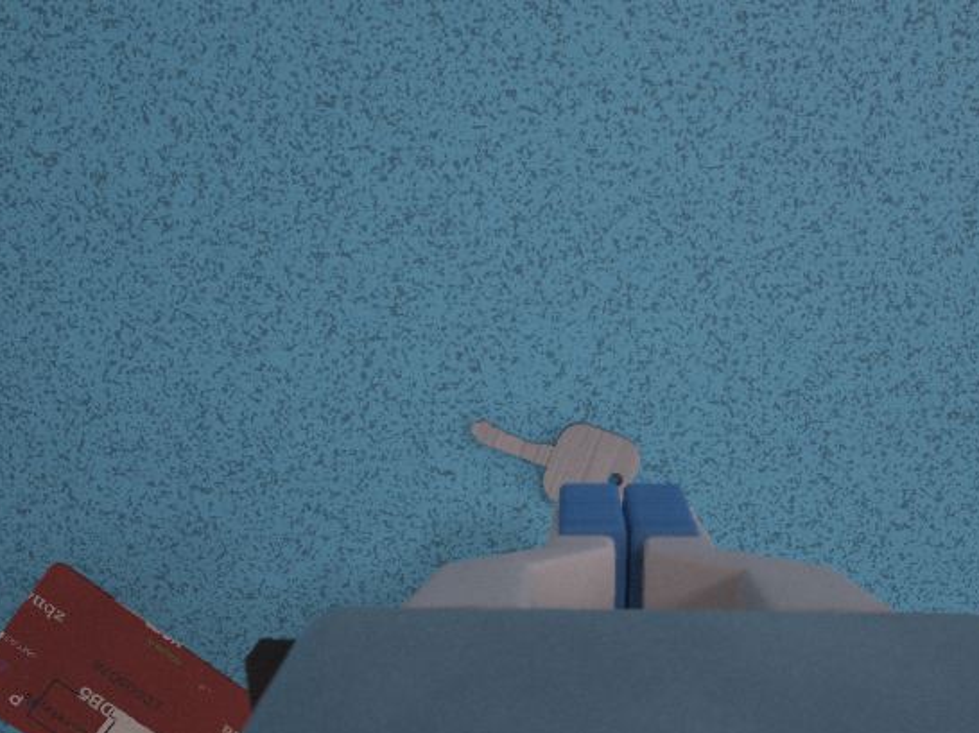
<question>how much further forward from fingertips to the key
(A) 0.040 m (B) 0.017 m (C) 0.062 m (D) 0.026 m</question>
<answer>C</answer>
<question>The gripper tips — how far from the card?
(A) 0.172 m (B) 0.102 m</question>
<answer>A</answer>
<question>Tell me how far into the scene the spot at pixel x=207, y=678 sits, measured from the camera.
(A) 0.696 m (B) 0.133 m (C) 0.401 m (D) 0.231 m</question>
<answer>D</answer>
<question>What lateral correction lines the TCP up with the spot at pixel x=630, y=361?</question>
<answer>Right 0.006 m</answer>
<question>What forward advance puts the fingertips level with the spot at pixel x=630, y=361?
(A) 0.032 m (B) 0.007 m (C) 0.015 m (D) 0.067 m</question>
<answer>D</answer>
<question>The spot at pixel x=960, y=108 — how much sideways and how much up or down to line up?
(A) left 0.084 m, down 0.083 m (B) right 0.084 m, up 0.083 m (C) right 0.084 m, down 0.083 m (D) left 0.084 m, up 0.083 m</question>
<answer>B</answer>
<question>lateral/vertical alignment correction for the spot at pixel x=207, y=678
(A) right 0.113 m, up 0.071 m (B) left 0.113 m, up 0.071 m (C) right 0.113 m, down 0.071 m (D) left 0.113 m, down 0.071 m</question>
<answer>D</answer>
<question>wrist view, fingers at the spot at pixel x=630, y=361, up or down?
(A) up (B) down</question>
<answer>A</answer>
